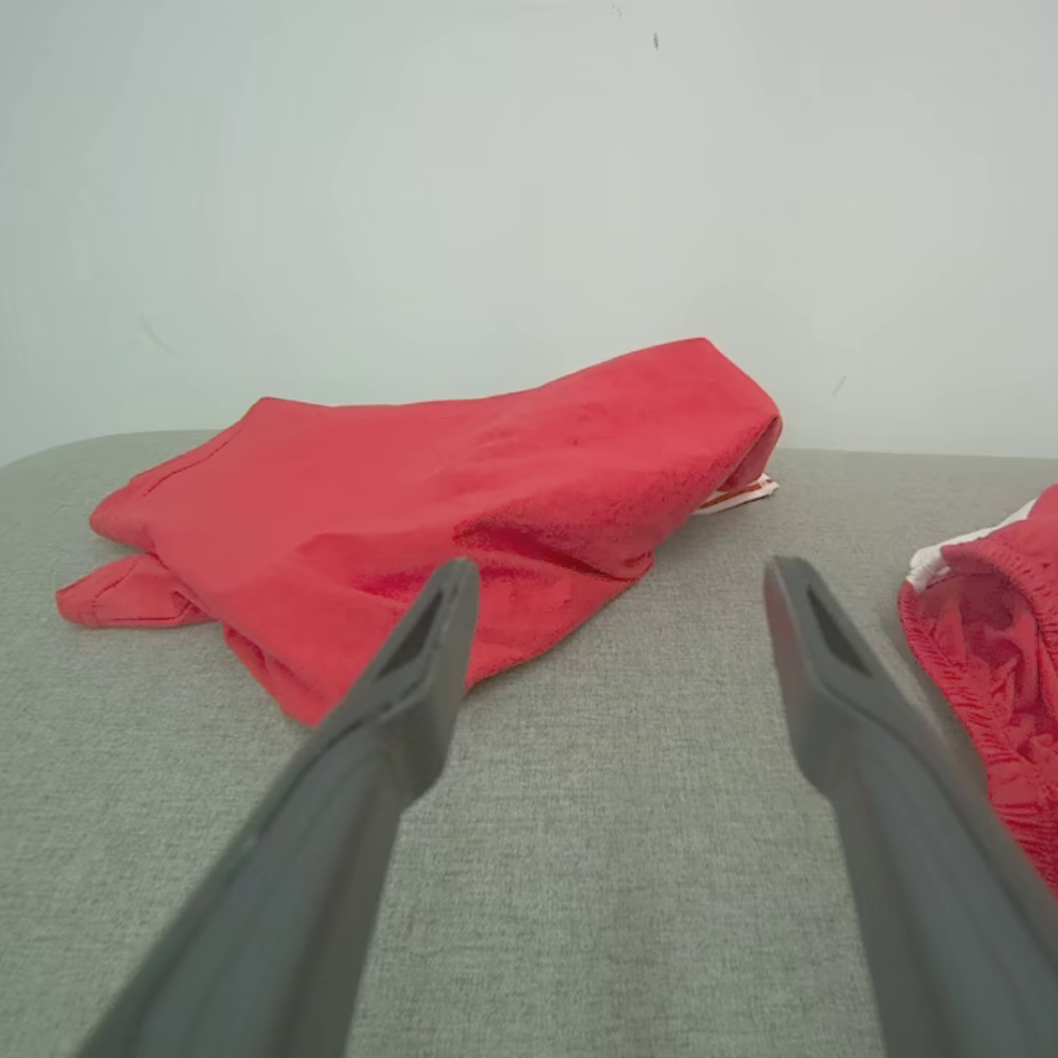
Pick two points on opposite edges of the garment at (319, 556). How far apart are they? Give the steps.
Physical span ≈ 33.9 cm
Edges: (57, 593), (765, 495)
Span in the image = √((765 − 57)² + (593 − 495)²) = 715 px
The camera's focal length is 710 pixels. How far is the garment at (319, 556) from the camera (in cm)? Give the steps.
Depth = focal length × physical span / span in the image = 710 × 33.9 / 715 = 33.7 cm
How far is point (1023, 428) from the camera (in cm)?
67.7
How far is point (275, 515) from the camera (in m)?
0.306
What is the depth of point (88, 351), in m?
0.615
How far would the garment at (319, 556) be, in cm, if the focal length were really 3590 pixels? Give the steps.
Depth = focal length × physical span / span in the image = 3590 × 33.9 / 715 = 170.2 cm
